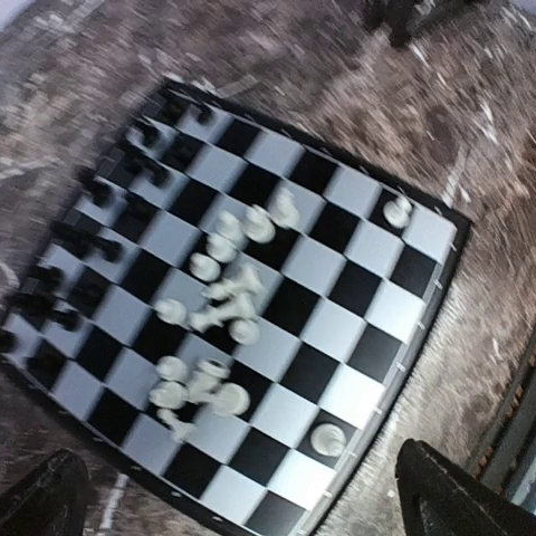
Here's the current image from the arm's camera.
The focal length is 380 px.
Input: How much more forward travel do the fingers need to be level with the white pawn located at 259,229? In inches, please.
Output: 7.1 in.
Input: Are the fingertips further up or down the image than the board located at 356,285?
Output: Down.
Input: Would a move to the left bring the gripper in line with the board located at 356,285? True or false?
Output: False.
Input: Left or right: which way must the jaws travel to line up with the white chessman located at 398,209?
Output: Right.
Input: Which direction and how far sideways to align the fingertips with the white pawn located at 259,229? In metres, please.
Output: 0.014 m to the right.
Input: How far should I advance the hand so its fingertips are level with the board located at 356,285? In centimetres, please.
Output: 15.7 cm.
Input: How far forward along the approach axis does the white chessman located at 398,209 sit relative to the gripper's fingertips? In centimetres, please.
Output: 18.4 cm.
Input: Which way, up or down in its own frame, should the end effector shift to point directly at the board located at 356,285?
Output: Down.
